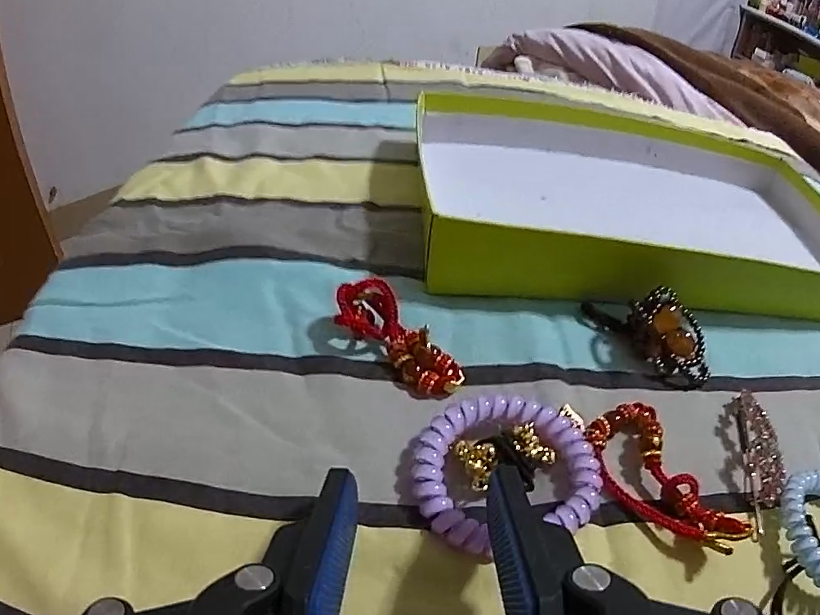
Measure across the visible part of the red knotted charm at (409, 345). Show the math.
True size ≈ 5.1 cm
Endpoints: (341, 284), (456, 387)
Apparent size = sqrt((456 - 341)^2 + (387 - 284)^2) = 154 px
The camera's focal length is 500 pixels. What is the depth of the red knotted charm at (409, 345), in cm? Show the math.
Depth = focal length * true size / apparent size = 500 * 5.1 / 154 = 16.6 cm
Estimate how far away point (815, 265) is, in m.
0.244
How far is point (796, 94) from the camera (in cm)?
72.4
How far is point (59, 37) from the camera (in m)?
0.749
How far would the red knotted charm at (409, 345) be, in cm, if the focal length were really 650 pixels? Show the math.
Depth = focal length * true size / apparent size = 650 * 5.1 / 154 = 21.5 cm
